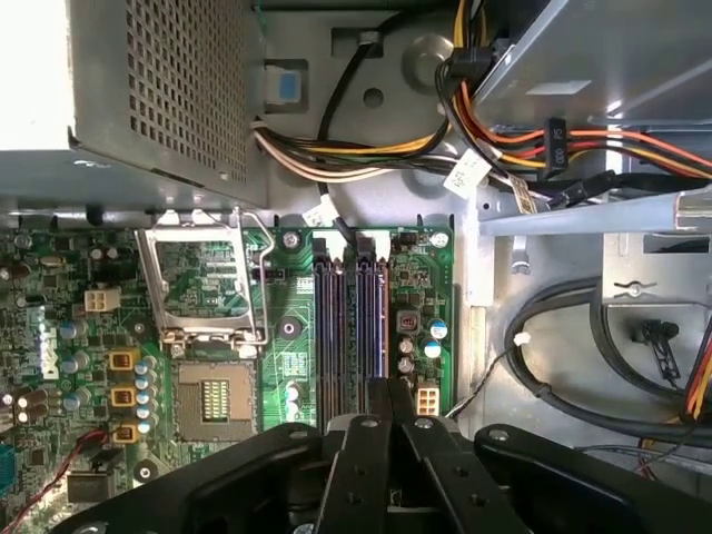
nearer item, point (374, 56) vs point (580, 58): Point (580, 58).
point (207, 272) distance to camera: 0.215 metres.
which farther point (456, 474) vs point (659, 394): Point (659, 394).
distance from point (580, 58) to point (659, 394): 0.169 metres.
